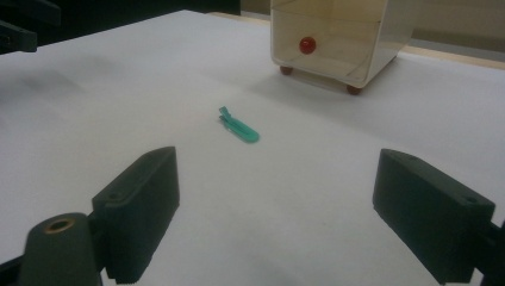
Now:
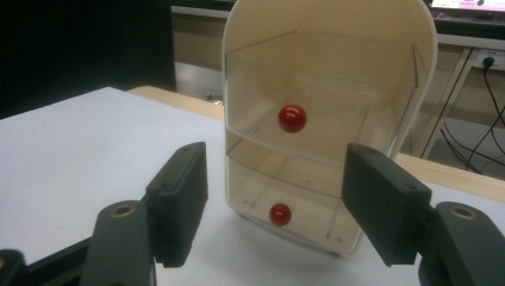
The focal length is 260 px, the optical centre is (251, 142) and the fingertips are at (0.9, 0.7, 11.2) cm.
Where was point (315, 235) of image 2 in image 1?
[337, 74]
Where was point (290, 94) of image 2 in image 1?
out of view
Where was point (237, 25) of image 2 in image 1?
out of view
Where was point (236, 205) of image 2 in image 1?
[278, 58]
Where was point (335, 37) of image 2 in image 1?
out of view
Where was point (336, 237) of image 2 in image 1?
[355, 77]
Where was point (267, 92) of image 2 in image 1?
out of view
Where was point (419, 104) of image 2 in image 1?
out of view
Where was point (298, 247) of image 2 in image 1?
[325, 90]
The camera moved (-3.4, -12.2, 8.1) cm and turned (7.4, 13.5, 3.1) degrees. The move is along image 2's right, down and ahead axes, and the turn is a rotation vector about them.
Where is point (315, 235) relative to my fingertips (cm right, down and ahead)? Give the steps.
Match in image 1: (337, 74)
Lens distortion: small
With the camera's turn undone = (337, 74) rotated by (-7.4, -13.5, -3.1) degrees = (269, 109)
Shift in y = 109 - 235 = -126 px
Pixels from centre = 109 - 142 = -33 px
Depth = (focal length * move down - pixels from centre * move ahead) / shift = (260 * (-12.2) - (-33) * 8.1) / (-126) = (-3172 - (-267.3)) / (-126) = -2904.7 / (-126) = 23.1 cm
Right of the camera = (x - centre x) * depth / focal length = (315 - 251) * 23.1 / 260 = 5.7 cm
Down from the camera = (y - centre y) * depth / focal length = (235 - 142) * 23.1 / 260 = 8.3 cm
Offset = (right, down, depth) - fingertips = (5.7, 8.3, 23.1) - (0.9, 0.7, 11.2) = (4.8, 7.6, 11.9) cm
Between the fingers? no
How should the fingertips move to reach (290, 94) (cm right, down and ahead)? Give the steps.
Match in image 1: out of view, so can't triangulate
Depth by eye: about 31.3 cm
Right of the camera = (x - centre x) * depth / focal length = (290 - 251) * 31.3 / 260 = 4.7 cm
Down from the camera = (y - centre y) * depth / focal length = (94 - 142) * 31.3 / 260 = -5.8 cm
Offset = (right, down, depth) - fingertips = (4.7, -5.8, 31.3) - (0.9, 0.7, 11.2) = (3.8, -6.5, 20.1) cm
Between the fingers? no
